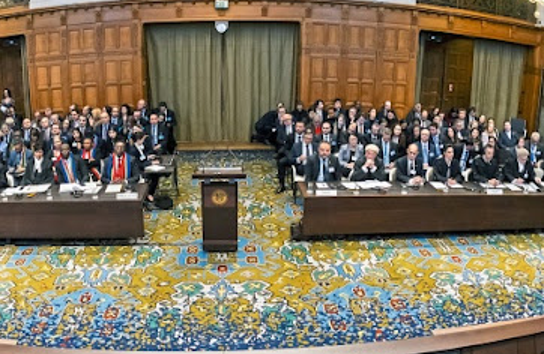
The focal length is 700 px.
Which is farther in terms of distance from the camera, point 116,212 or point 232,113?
point 232,113

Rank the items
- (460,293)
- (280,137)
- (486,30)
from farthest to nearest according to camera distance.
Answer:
(486,30) > (280,137) > (460,293)

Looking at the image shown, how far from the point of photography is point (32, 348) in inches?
197

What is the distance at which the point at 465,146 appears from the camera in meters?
12.1

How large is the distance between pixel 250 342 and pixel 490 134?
6711mm

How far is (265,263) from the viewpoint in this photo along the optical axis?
9.56 m

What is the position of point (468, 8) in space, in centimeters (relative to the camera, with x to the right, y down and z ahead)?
(438, -377, 1593)

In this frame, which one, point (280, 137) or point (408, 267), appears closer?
point (408, 267)

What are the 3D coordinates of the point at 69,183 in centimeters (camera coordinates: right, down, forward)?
(-310, 11, 1073)

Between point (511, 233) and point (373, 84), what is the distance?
609 cm

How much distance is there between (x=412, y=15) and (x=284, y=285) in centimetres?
882

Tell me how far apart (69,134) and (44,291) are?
4.77 metres

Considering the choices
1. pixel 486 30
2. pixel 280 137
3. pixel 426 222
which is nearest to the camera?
pixel 426 222

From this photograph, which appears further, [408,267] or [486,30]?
[486,30]

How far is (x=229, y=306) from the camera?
8.29 m

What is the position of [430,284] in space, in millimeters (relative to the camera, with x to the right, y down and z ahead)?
(2027, 1378, 8974)

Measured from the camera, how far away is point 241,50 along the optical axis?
52.6ft

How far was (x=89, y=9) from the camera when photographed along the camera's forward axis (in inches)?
602

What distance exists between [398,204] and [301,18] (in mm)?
6552

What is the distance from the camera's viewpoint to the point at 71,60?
15536mm

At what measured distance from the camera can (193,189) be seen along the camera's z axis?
12811 mm

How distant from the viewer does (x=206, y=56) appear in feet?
52.6

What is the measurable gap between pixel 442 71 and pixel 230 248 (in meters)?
9.32
